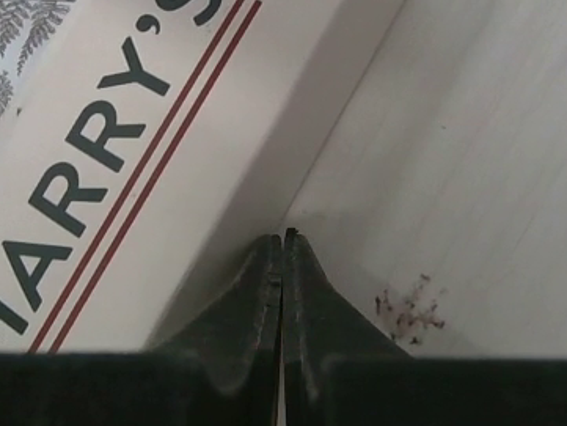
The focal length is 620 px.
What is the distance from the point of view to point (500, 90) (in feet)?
0.483

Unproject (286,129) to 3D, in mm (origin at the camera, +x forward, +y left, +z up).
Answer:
(128, -1, 17)

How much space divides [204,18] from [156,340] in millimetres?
67

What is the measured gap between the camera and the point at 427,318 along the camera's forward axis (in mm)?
145

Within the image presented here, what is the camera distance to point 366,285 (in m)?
0.150

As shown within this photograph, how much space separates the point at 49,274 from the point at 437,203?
88 mm

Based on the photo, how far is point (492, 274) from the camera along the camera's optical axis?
0.468 ft

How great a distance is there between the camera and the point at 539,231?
14.1cm

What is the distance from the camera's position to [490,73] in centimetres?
14.8

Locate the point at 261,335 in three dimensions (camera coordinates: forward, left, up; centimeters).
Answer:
(8.8, 0.3, -1.7)

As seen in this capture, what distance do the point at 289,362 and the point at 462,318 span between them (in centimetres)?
7.6

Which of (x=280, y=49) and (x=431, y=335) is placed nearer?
(x=280, y=49)

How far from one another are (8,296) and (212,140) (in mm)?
54

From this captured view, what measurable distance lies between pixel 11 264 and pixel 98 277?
21 millimetres

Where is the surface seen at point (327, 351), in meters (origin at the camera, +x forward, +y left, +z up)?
(0.081, -0.006, -0.018)

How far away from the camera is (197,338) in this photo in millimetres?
86

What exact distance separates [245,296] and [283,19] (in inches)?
2.22

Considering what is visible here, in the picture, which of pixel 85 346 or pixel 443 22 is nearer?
pixel 85 346

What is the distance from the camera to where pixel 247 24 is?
125mm

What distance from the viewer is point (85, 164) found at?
0.420 ft

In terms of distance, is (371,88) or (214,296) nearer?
(214,296)
